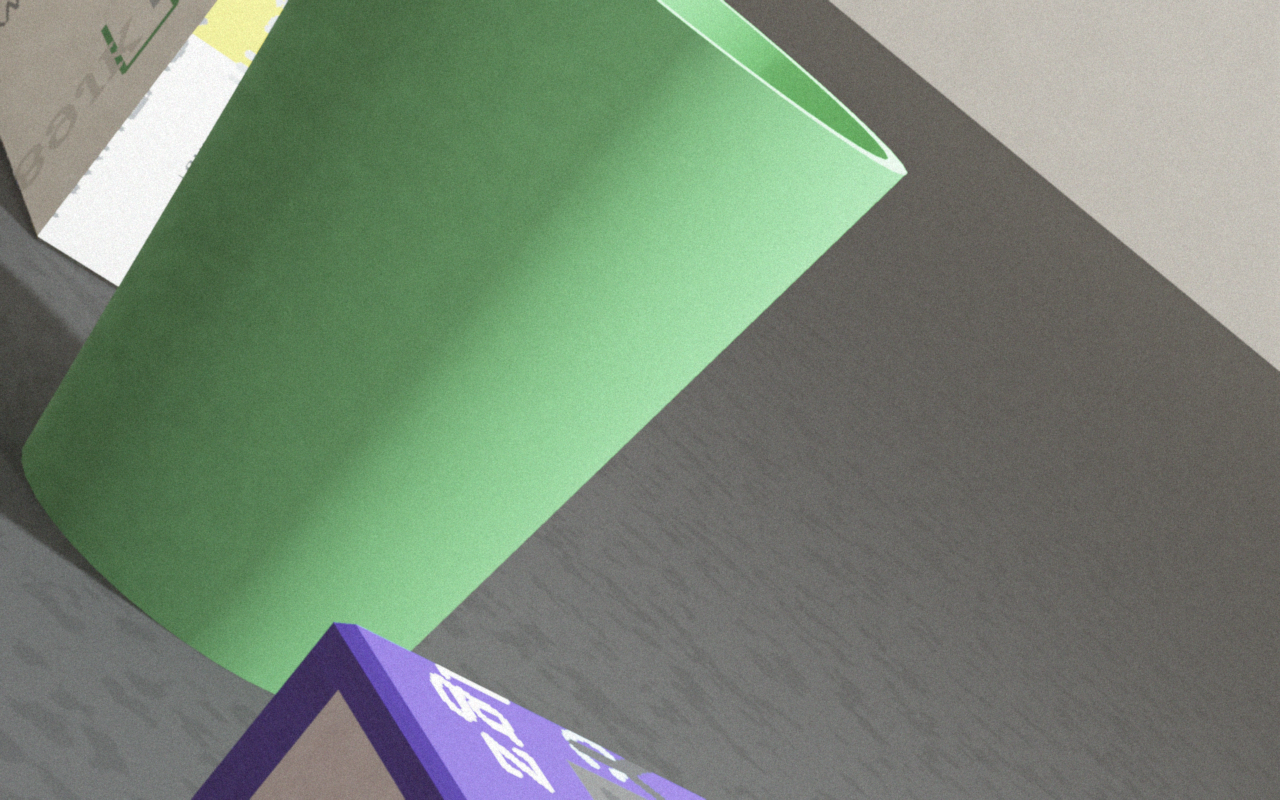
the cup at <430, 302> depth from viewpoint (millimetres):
402
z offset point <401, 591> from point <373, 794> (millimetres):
232
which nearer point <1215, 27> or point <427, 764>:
point <427, 764>
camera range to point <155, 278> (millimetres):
420
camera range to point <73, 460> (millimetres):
422
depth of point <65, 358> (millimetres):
486
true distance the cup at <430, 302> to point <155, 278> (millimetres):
40
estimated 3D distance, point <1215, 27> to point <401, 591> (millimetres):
2763
